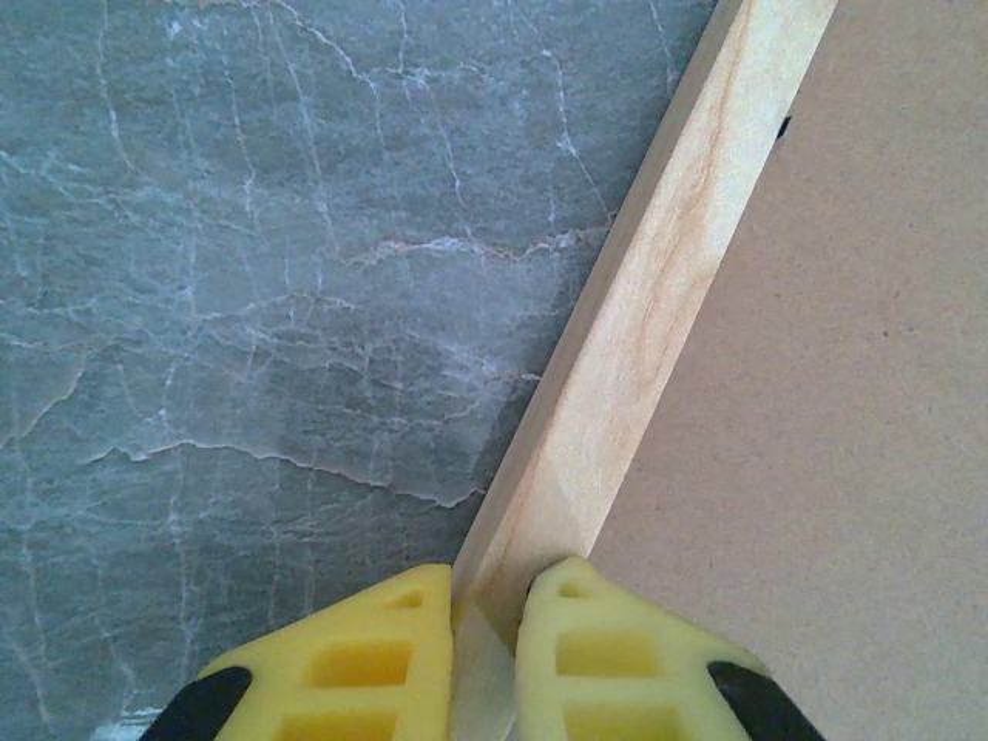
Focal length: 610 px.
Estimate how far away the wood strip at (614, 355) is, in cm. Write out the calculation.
Real size ≈ 1.8 cm
Opposite edges: (563, 332), (666, 379)
Apparent size = √((666 - 563)² + (379 - 332)²) = 113 px
Depth = focal length · real size / apparent size = 610 · 1.8 / 113 = 9.7 cm
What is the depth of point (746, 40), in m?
0.096
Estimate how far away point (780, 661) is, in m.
0.115
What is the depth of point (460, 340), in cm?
10.4
